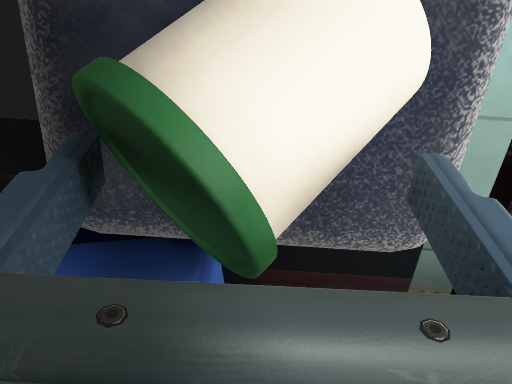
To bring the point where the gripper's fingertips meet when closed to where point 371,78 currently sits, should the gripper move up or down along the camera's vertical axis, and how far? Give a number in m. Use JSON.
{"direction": "up", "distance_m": 0.026}

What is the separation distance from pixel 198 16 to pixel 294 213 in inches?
2.57

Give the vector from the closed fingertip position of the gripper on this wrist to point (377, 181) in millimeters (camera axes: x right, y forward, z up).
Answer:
(64, 80, -3)

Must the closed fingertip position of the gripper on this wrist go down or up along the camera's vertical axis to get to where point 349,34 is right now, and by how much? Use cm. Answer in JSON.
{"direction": "up", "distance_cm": 3.7}

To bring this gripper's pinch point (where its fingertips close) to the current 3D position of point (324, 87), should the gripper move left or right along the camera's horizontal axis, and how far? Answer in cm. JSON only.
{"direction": "right", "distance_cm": 1.8}

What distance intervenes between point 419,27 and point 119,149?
112 mm

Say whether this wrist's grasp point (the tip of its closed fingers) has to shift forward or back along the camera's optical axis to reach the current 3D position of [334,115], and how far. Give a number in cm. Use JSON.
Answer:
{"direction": "back", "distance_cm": 3.2}

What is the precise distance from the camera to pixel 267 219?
0.13m

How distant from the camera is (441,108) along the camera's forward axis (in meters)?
0.22

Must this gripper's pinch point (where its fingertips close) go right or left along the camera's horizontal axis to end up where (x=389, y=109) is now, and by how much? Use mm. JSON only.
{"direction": "right", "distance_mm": 43}

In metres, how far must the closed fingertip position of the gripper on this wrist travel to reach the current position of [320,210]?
0.10

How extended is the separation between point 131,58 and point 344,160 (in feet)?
0.24

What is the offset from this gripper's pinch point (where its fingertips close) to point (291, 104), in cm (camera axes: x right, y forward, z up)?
(0.8, -4.0, 1.5)

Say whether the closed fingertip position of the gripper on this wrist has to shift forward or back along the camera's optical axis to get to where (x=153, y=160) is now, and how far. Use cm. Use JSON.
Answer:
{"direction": "back", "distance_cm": 2.5}

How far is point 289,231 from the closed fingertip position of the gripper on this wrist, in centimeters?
10.6

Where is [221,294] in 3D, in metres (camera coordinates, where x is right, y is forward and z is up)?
(-0.006, 0.075, -0.017)

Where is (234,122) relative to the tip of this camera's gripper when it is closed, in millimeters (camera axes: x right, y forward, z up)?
(-7, -47, 9)

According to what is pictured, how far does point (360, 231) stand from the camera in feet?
0.86

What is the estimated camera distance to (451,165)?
152 millimetres

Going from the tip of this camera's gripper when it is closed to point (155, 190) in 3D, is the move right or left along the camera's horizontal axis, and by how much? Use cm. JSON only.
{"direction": "left", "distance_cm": 4.0}
